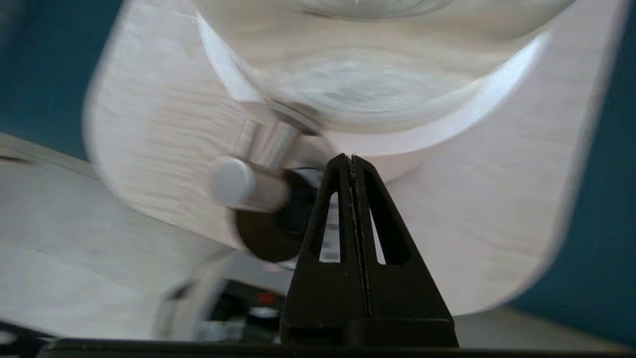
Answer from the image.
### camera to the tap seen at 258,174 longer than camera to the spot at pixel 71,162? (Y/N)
N

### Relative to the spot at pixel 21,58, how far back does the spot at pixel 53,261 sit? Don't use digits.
Twenty-two inches

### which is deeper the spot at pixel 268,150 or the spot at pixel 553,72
The spot at pixel 553,72

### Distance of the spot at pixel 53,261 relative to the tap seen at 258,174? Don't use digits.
Sixty-six inches

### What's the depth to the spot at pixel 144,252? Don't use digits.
Fifty-two inches

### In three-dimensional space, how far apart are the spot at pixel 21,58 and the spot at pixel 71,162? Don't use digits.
Twenty-seven inches

